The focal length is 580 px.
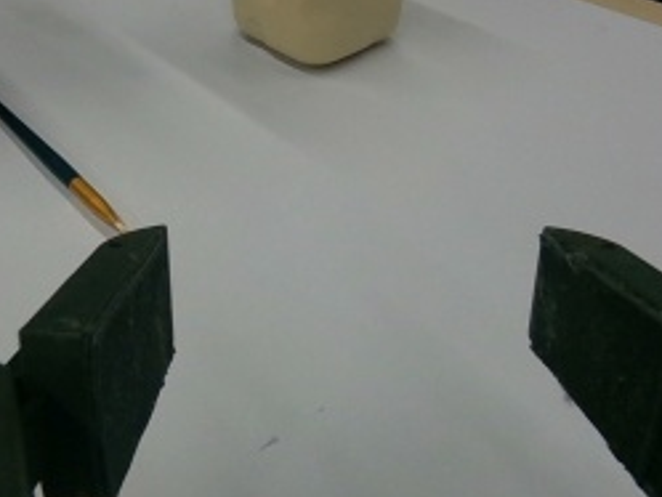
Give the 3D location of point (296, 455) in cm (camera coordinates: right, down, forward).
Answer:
(-1.0, 6.0, 16.9)

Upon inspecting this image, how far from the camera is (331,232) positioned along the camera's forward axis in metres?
0.23

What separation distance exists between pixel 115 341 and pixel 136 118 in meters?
0.23

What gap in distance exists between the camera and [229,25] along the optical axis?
0.36m

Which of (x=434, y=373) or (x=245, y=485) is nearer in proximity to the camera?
(x=245, y=485)

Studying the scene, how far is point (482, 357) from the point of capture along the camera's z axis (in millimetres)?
196

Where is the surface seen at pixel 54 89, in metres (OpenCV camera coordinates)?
(-0.147, -0.085, 0.296)

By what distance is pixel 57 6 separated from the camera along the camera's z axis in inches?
14.28

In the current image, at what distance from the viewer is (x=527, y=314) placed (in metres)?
0.21

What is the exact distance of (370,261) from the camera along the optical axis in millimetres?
223

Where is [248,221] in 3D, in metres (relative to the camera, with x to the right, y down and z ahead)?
(-0.034, -0.011, 0.234)

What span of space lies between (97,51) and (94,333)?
30.6 cm

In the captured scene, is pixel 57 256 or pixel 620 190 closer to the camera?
pixel 57 256

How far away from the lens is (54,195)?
240mm

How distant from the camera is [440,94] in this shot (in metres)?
0.31

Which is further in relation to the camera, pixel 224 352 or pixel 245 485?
pixel 224 352

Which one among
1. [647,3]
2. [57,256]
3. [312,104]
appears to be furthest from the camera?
[647,3]

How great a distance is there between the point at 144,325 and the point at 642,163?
0.862ft

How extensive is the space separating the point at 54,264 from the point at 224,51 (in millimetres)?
176

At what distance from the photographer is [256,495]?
160mm

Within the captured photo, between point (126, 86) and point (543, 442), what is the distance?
258 millimetres

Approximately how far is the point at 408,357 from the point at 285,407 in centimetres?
4.4

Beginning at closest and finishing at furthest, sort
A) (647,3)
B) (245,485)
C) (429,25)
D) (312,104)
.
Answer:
(245,485)
(312,104)
(429,25)
(647,3)
